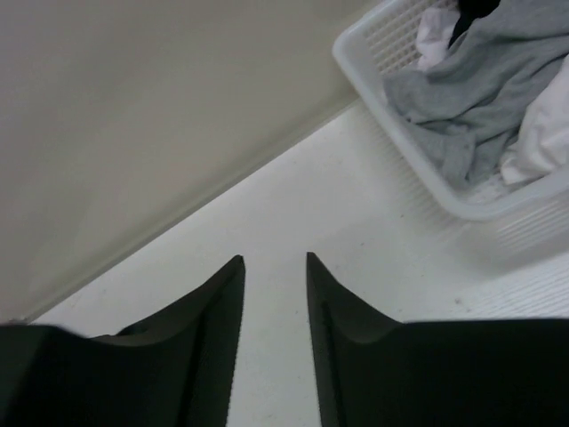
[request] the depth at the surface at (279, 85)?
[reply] I'd say 53.4 centimeters.
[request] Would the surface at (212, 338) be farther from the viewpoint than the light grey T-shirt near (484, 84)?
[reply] no
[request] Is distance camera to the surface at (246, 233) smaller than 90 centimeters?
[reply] yes
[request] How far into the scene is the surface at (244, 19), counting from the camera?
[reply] 44.4 centimeters from the camera.
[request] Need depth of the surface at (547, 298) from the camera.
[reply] The camera is 32.6 centimeters from the surface at (547, 298).
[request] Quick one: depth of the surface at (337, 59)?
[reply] It's 46.8 centimeters away.
